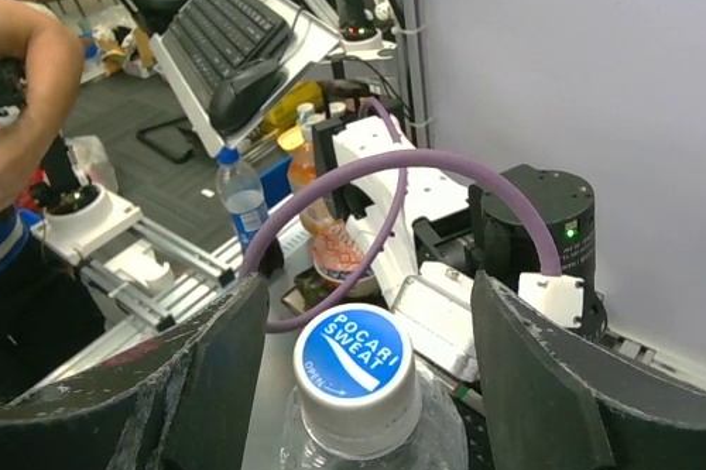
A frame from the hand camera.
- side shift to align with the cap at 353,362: Left: 4 millimeters
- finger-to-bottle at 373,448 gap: 43 millimeters
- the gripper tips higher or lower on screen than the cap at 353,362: Higher
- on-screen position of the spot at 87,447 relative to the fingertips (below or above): Below
